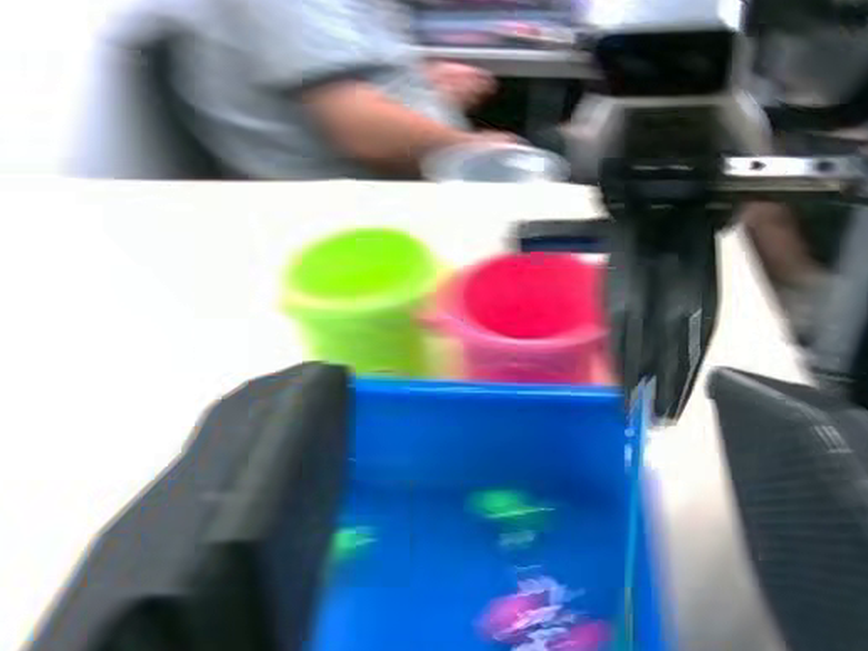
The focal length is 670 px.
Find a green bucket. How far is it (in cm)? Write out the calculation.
Location: (336, 302)
Endpoints: (284, 293), (422, 305)
Span in the image = √((422 − 284)² + (305 − 293)²) = 139 px
Real span ≈ 8.5 cm
Distance = focal length × real span ÷ span in the image = 670 × 8.5 ÷ 139 = 41.0 cm
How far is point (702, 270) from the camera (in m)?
0.208
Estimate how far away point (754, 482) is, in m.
0.087
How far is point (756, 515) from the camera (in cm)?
8.6
